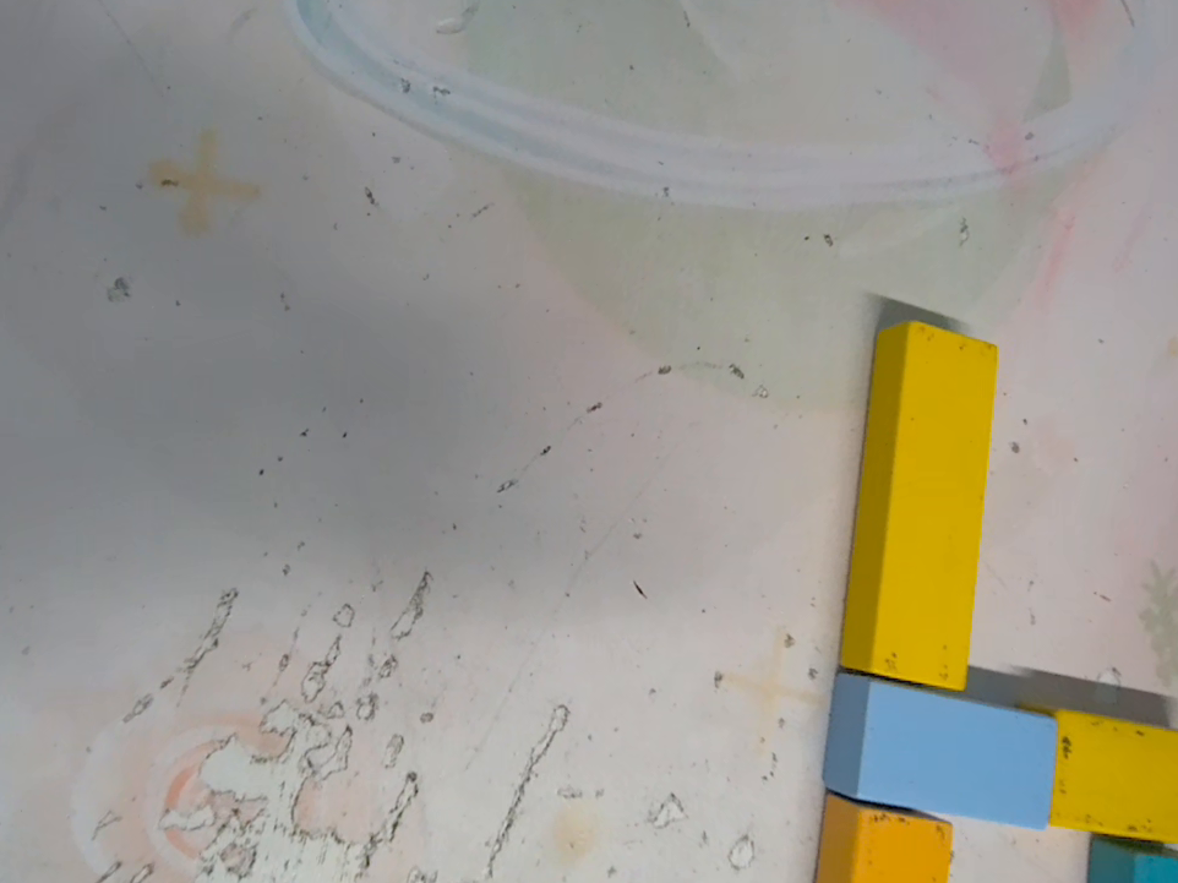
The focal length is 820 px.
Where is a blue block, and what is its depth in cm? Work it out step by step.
Location: (928, 751)
Endpoints: (829, 733), (1053, 771)
Span in pixels = sqrt((1053 - 829)^2 + (771 - 733)^2) = 227 px
True span ≈ 6.3 cm
Depth = focal length * true span / span in pixels = 820 * 6.3 / 227 = 22.8 cm
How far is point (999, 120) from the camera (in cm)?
25.4
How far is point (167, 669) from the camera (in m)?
0.183
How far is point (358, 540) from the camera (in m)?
0.195
